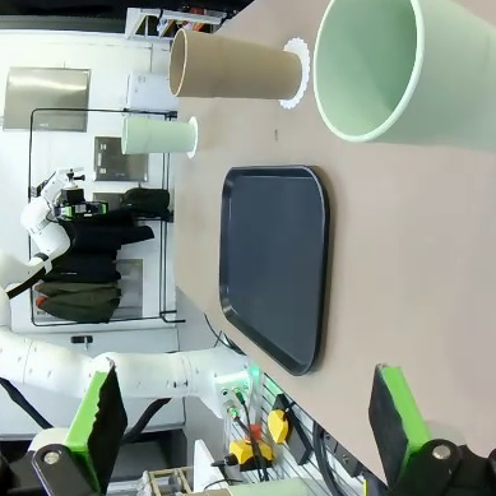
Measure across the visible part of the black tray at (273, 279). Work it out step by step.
True size ≈ 26.6 cm
Edges: (271, 357), (276, 167)
Size in the image = √((276 - 271)² + (357 - 167)²) = 190 px
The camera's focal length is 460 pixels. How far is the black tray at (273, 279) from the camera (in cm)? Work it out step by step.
Distance = focal length × true size / size in the image = 460 × 26.6 / 190 = 64.4 cm
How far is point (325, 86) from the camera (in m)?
0.24
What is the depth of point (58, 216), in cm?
119.4
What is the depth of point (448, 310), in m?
0.35
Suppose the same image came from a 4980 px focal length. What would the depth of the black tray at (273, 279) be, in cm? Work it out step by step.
Distance = focal length × true size / size in the image = 4980 × 26.6 / 190 = 697.2 cm
